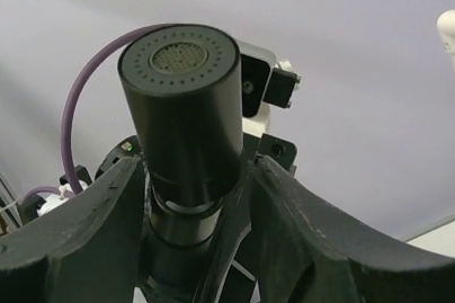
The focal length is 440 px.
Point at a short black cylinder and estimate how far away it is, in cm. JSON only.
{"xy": [180, 71], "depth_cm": 10.0}
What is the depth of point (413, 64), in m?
0.769
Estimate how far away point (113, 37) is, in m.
0.739
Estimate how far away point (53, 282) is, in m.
0.061
